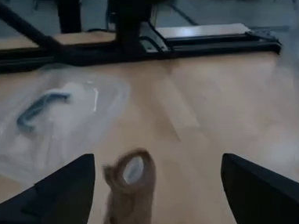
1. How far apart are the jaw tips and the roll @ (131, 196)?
9.6 cm
